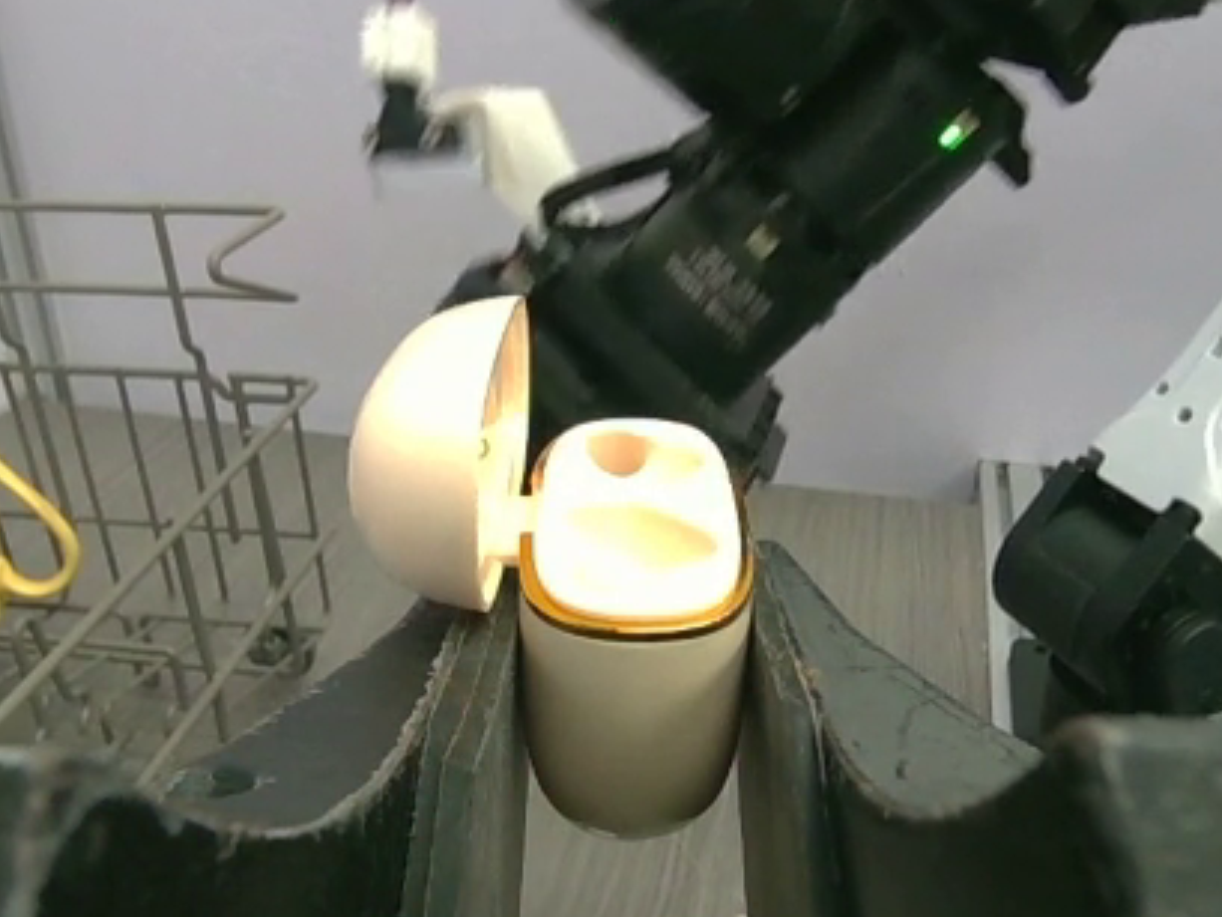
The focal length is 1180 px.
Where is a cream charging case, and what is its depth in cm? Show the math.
Position in the image: (628, 545)
Edge pixels: (418, 326), (731, 760)
Span in the image = √((731 - 418)² + (760 - 326)²) = 535 px
Actual span ≈ 5.2 cm
Distance = focal length · actual span / span in the image = 1180 · 5.2 / 535 = 11.5 cm
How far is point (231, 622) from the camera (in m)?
0.606
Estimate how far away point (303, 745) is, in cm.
8.1
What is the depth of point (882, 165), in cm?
30.2
